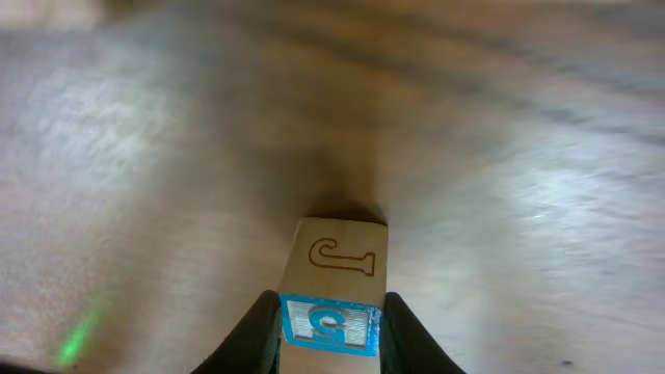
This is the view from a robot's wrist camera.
### The cube near (x=330, y=290) — how wide is it in reality, in cm? Use a full sentence.
Side to side, the width of the cube near (x=330, y=290) is about 2.9 cm.

### From this vantage point, how far off is the cube near (x=330, y=290), in cm? Use a full sentence.
The distance between the lens and the cube near (x=330, y=290) is 9.1 cm.

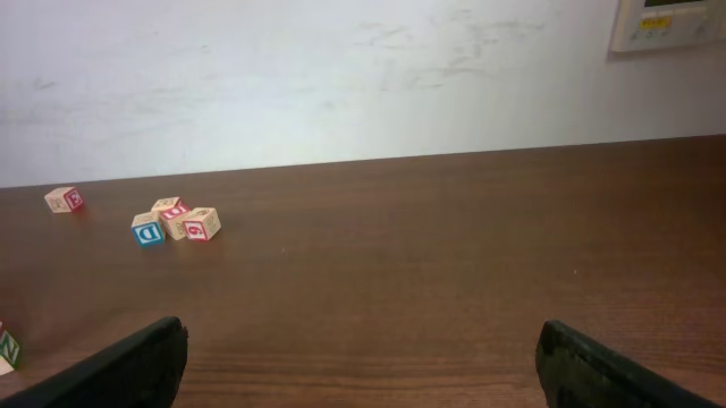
### The K-and-pineapple block near (x=150, y=234) — how wide is it in reality, in cm? Use a full sentence.
Side to side, the width of the K-and-pineapple block near (x=150, y=234) is about 3.4 cm.

### From this vantage point, how far off is the cube near (x=202, y=224), in cm? Use a full sentence.
The distance between the lens and the cube near (x=202, y=224) is 44.4 cm.

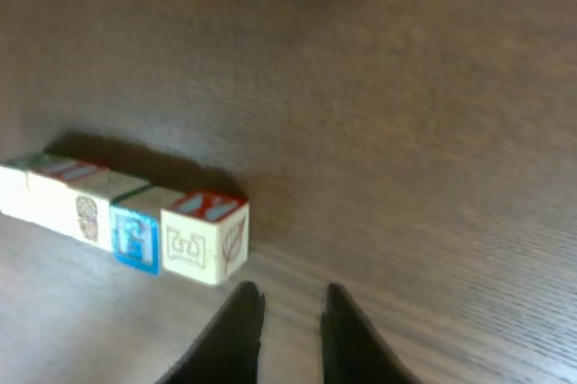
### From this vantage point, how far off is the K-and-pineapple block near (x=205, y=223), in cm? Use a full sentence.
The distance between the lens and the K-and-pineapple block near (x=205, y=223) is 17.9 cm.

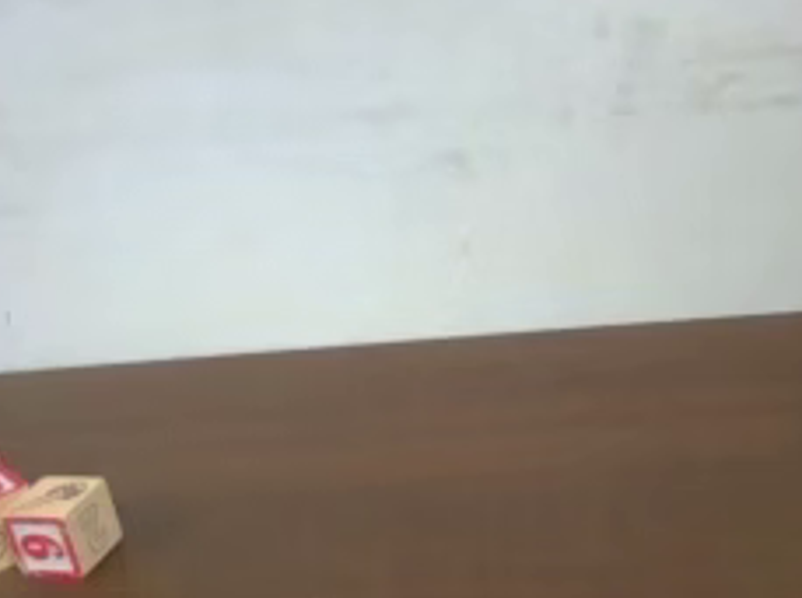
### From this vantage point, how far off is the cube near (x=64, y=529), in cm? Use a full sentence.
The distance between the lens and the cube near (x=64, y=529) is 44.4 cm.

